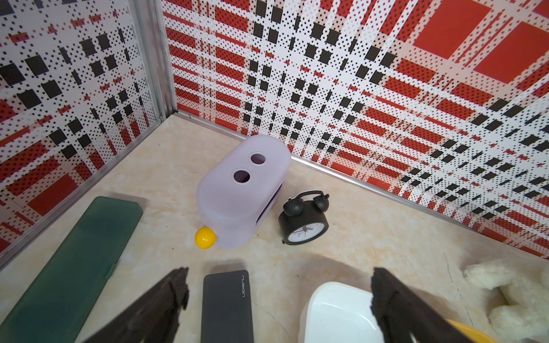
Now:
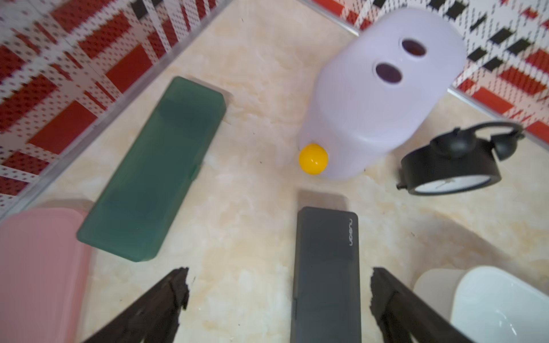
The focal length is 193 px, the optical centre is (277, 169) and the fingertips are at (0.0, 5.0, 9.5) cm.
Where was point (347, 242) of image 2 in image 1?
[241, 295]
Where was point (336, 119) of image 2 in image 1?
[209, 210]
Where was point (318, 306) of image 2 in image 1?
out of view
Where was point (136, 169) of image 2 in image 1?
[50, 282]
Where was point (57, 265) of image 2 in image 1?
out of view
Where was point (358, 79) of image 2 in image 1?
[223, 183]
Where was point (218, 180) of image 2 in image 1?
[132, 273]
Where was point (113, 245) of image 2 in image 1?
out of view
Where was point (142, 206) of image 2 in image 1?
[52, 315]
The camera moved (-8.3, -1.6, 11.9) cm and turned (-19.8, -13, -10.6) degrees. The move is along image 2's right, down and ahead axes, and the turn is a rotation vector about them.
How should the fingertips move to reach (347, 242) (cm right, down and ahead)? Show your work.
In image 1: (241, 295)
Lens distortion: small
Without the rotation = (241, 295) rotated by (19.8, 13, 10.6) degrees = (274, 210)
Shift in x = 274 − 347 = -73 px
Pixels from centre = 274 − 277 = -3 px
Depth = (focal length × move right − pixels from centre × move ahead) / shift = (193 × (-8.3) − (-3) × 11.9) / (-73) = (-1601.9 − (-35.7)) / (-73) = -1566.2 / (-73) = 21.5 cm
Right of the camera ≈ 7.8 cm
Down from the camera ≈ 7.6 cm
Offset = (right, down, depth) − fingertips = (7.8, 7.6, 21.5) − (0.0, 5.0, 9.5) = (7.8, 2.6, 12.0) cm
Between the fingers? no
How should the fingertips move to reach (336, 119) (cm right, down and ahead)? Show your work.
In image 1: (209, 210)
Lens distortion: small
Without the rotation = (209, 210) rotated by (19.8, 13, 10.6) degrees = (256, 134)
Shift in x = 256 − 336 = -80 px
Pixels from centre = 256 − 277 = -21 px
Depth = (focal length × move right − pixels from centre × move ahead) / shift = (193 × (-8.3) − (-21) × 11.9) / (-80) = (-1601.9 − (-249.9)) / (-80) = -1352 / (-80) = 16.9 cm
Right of the camera ≈ 5.2 cm
Down from the camera ≈ -4.1 cm
Offset = (right, down, depth) − fingertips = (5.2, -4.1, 16.9) − (0.0, 5.0, 9.5) = (5.2, -9.1, 7.4) cm
Between the fingers? no
